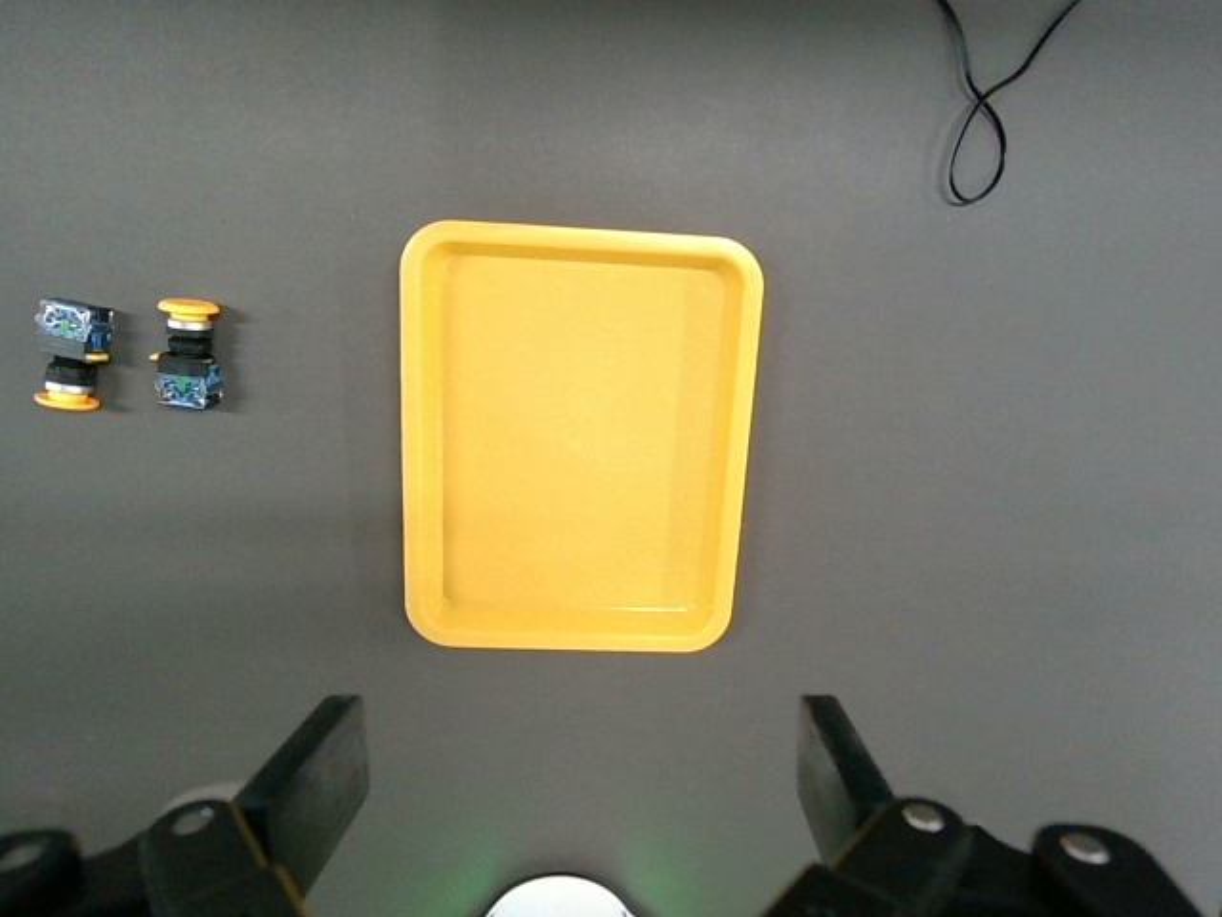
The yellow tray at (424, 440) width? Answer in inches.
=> approx. 10.5 inches
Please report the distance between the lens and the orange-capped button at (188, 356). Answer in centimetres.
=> approx. 54.8 centimetres
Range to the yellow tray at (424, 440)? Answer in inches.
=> approx. 22.3 inches
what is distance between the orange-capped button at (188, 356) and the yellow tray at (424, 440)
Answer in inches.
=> approx. 7.3 inches
